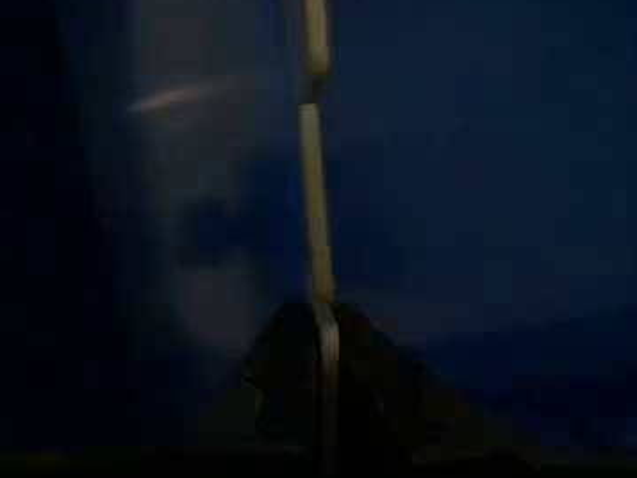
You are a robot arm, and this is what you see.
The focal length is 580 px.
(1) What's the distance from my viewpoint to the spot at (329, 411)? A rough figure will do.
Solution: 9 cm
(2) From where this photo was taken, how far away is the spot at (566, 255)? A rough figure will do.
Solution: 23 cm
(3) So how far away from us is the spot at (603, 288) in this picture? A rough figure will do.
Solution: 23 cm
